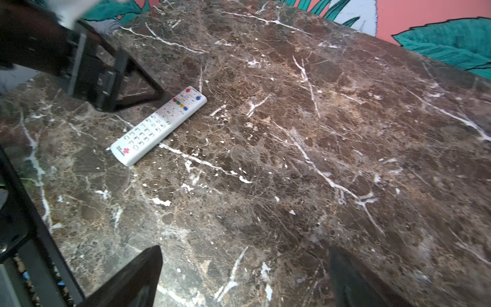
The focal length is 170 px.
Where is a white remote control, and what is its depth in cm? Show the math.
Position in the image: (145, 135)
Endpoints: (117, 158), (197, 90)
Span in the image = √((197 - 117)² + (158 - 90)²) = 105 px
True span ≈ 18.2 cm
Distance from the camera = focal length × true span / span in the image = 170 × 18.2 / 105 = 29.5 cm
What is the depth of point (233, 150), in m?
0.304
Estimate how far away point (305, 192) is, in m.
0.267
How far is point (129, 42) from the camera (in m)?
0.454
